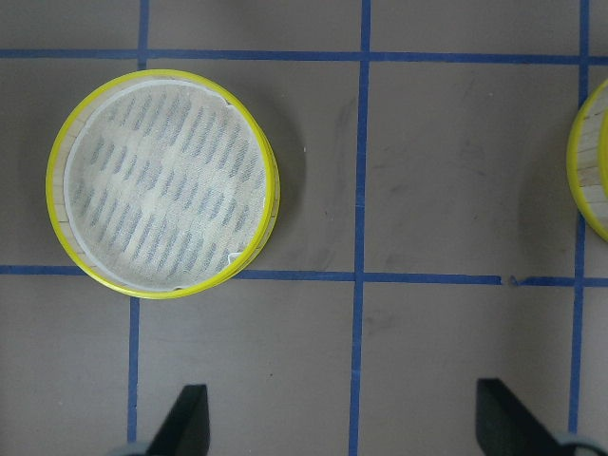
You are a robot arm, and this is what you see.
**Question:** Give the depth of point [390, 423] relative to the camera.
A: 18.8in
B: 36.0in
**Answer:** A: 18.8in

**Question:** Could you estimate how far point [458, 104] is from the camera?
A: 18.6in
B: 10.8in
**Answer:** A: 18.6in

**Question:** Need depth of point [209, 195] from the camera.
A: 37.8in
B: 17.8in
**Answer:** B: 17.8in

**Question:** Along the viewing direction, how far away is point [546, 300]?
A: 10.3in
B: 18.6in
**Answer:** B: 18.6in

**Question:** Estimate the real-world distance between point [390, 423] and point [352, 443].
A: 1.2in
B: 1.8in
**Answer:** B: 1.8in

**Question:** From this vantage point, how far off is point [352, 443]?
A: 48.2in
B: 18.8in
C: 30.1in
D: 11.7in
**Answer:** B: 18.8in

